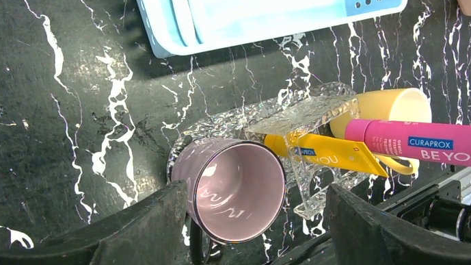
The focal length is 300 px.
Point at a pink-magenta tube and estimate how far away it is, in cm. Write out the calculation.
Location: (453, 144)
Opposite edges: (448, 163), (451, 124)
Span in the image = sqrt((451 - 448)**2 + (163 - 124)**2) = 39 px
Real span ~ 2.8 cm
Depth = focal length * real span / span in the image = 300 * 2.8 / 39 = 21.5 cm
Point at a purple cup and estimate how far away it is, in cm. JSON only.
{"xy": [230, 168], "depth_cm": 31.9}
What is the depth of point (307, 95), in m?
0.387
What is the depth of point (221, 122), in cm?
33.1
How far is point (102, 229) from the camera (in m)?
0.086
